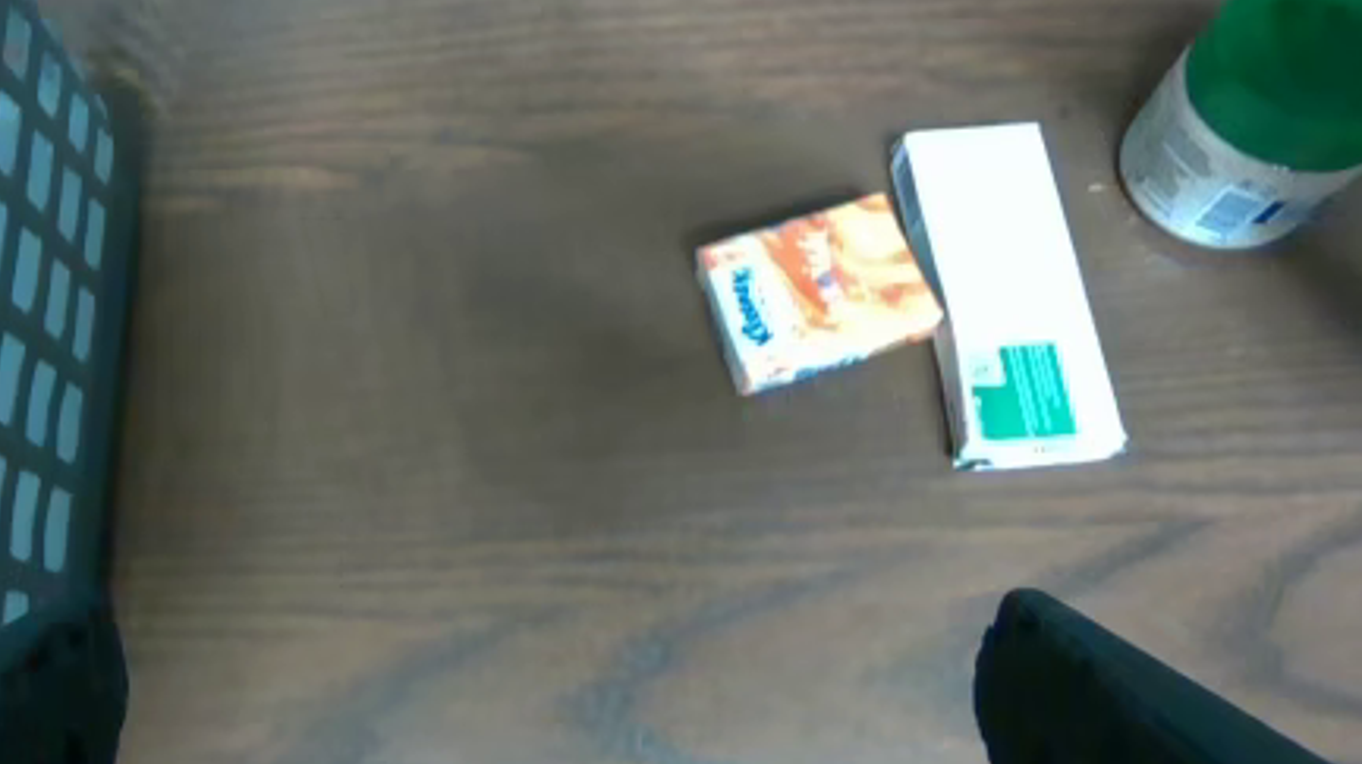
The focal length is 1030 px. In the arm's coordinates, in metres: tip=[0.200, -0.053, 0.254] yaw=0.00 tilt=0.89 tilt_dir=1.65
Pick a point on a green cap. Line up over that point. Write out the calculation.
Green cap: pixel (1319, 51)
Spot straight below the gripper: (623, 722)
Error right in the image ≈ 0.224 m
Error up in the image ≈ 0.188 m
Image right, in the arm's axes = (cos(yaw), sin(yaw)) = (cos(0.00), sin(0.00)) = (1.000, 0.000)
Image up, in the arm's axes = (-sin(yaw), cos(yaw)) = (0.000, 1.000)
Move = error right × image right + error up × image up = 0.224 × (1.000, 0.000) + 0.188 × (0.000, 1.000) = (0.224, 0.188) m
New position = tip + move = (0.200, -0.053) + (0.224, 0.188) = (0.424, 0.135) m
Length of the move = √(0.224² + 0.188²) = 0.292 m
Lined up already (within 0.02 m)? 0.292 ≥ 0.02, so no
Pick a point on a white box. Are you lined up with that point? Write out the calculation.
White box: pixel (1033, 413)
Spot straight below the gripper: (623, 722)
Error right in the image ≈ 0.140 m
Error up in the image ≈ 0.094 m
Image right, in the arm's axes = (cos(yaw), sin(yaw)) = (cos(0.00), sin(0.00)) = (1.000, 0.000)
Image up, in the arm's axes = (-sin(yaw), cos(yaw)) = (0.000, 1.000)
Move = error right × image right + error up × image up = 0.140 × (1.000, 0.000) + 0.094 × (0.000, 1.000) = (0.140, 0.094) m
New position = tip + move = (0.200, -0.053) + (0.140, 0.094) = (0.340, 0.041) m
Length of the move = √(0.140² + 0.094²) = 0.169 m
Lined up (within 0.02 m)? 0.169 ≥ 0.02, so no
